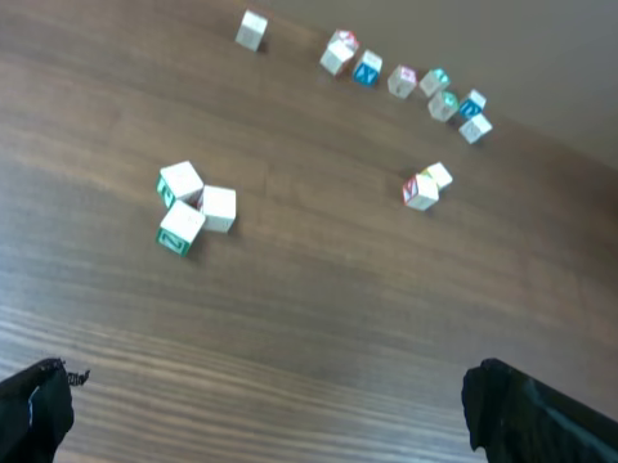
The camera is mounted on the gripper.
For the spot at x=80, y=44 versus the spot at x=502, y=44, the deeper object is the spot at x=502, y=44.
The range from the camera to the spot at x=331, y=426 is 36 centimetres.
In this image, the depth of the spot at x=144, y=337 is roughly 32 centimetres.
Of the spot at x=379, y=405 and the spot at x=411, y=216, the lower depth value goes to the spot at x=379, y=405.
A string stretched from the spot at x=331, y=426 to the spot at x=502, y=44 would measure 60 centimetres.
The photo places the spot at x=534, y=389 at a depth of 8 centimetres.
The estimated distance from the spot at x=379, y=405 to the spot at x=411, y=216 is 24 centimetres.
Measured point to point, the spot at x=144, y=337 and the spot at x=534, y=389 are 30 centimetres apart.
